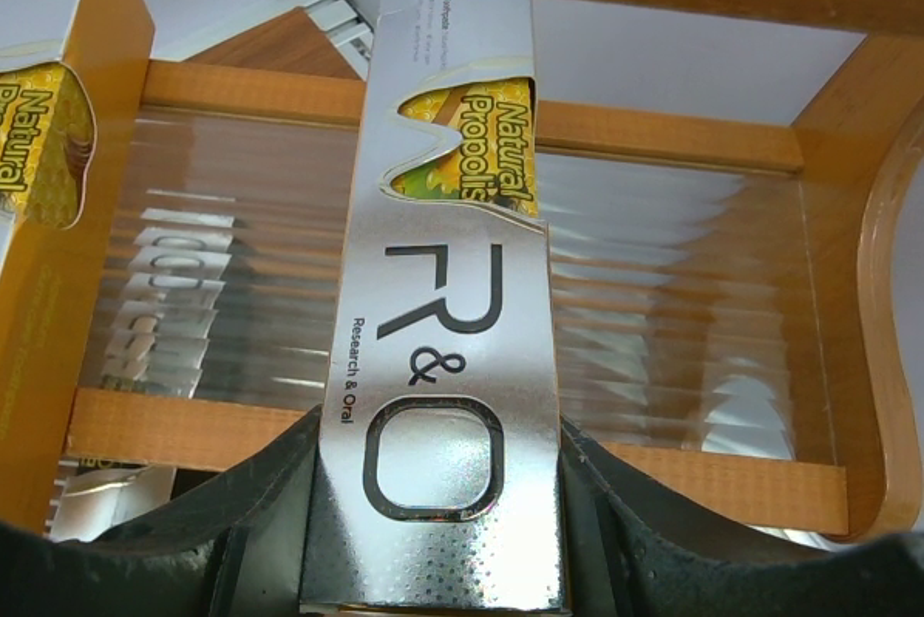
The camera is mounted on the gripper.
Q1. does the gripper need to shift left to line up with the toothpaste box near (44, 45)
A1. yes

Q2. What's the z-distance of the toothpaste box near (44, 45) from the camera (cm)? Tell me briefly.
A2. Relative to the camera, the toothpaste box near (44, 45) sits at a depth of 17 cm.

